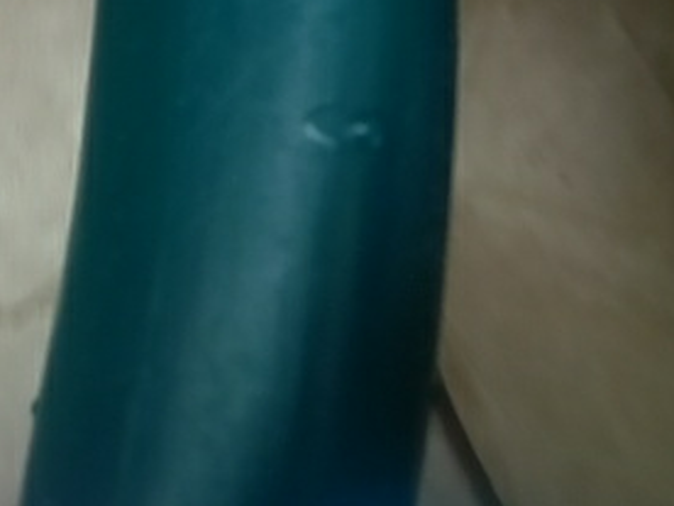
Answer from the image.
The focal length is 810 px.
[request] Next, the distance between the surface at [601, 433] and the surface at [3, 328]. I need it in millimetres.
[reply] 96 millimetres
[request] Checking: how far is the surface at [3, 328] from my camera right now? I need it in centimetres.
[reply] 11.9 centimetres
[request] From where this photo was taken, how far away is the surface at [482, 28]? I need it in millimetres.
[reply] 134 millimetres
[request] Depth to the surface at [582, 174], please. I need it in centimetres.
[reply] 13.7 centimetres
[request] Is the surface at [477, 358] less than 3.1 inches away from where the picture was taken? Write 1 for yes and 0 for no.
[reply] 0
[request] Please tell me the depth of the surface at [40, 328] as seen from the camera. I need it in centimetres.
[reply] 12.0 centimetres
